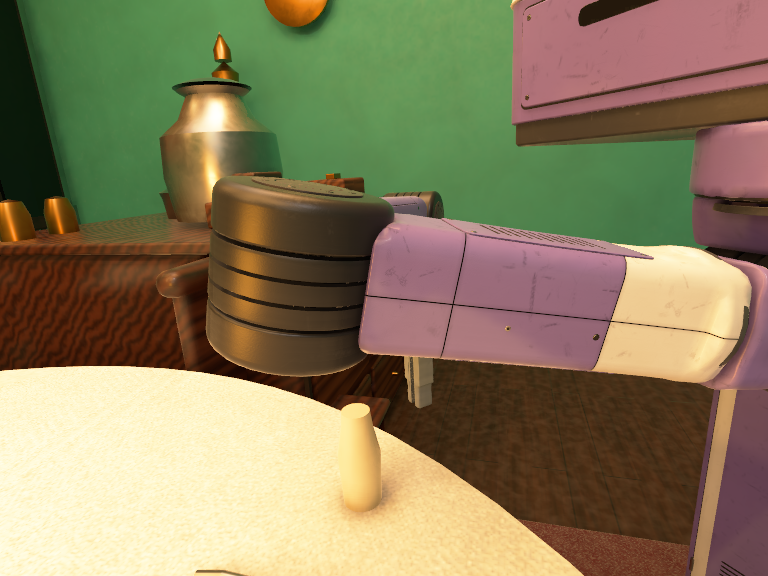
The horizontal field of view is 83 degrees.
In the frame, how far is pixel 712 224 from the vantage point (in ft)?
1.154

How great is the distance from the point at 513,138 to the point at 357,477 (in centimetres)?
238.7

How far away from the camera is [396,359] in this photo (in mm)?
2238

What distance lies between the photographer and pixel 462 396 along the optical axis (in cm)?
228.9

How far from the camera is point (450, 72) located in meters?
2.500

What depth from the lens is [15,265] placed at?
1.433 metres

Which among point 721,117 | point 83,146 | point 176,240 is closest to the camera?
point 721,117

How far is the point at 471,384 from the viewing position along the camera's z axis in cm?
240.8

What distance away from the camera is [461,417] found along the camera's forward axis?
2.099m

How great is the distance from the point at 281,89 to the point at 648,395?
9.090ft

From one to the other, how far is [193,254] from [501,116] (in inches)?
77.07

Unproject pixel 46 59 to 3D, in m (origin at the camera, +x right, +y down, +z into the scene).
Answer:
(-2.497, -1.690, 3.205)

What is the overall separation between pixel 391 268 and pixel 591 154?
2584 millimetres

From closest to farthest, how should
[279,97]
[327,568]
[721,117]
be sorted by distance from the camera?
[721,117] < [327,568] < [279,97]

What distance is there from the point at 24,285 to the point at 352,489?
149.5cm

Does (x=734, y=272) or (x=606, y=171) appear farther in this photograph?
(x=606, y=171)

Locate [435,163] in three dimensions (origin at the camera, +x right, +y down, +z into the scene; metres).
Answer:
(0.316, -0.764, 2.658)

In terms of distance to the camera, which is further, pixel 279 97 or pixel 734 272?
pixel 279 97

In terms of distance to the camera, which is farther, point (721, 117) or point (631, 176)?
point (631, 176)

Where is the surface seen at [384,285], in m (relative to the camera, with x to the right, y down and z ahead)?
(0.000, -0.001, 0.229)

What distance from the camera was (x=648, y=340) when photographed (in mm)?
265

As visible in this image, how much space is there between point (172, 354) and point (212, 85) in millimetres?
922

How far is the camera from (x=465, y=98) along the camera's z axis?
251.5 centimetres
